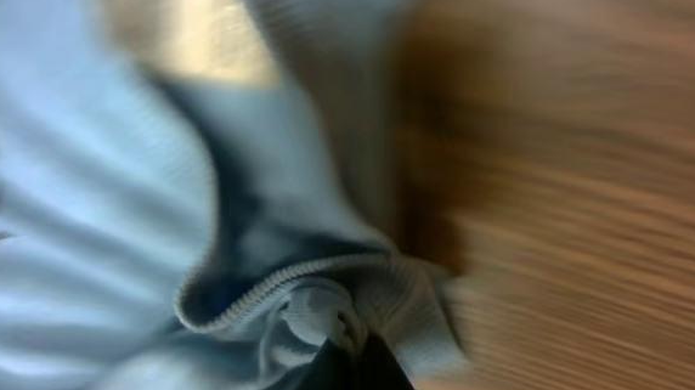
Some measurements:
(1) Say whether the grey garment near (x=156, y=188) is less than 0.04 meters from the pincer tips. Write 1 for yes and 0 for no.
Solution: 0
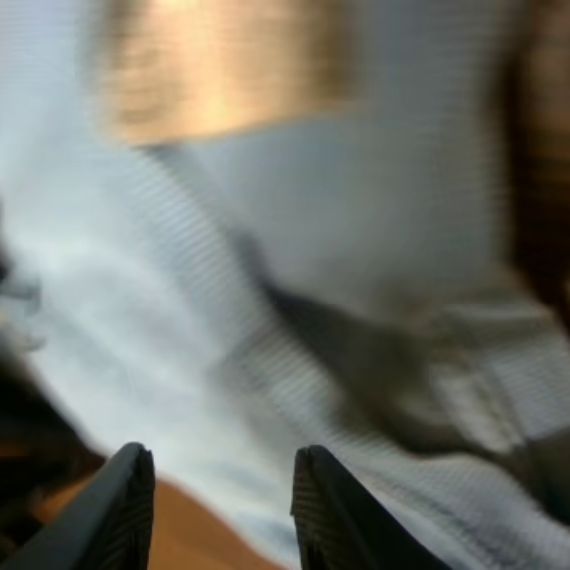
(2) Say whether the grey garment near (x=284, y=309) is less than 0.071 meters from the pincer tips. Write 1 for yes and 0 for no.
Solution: 1
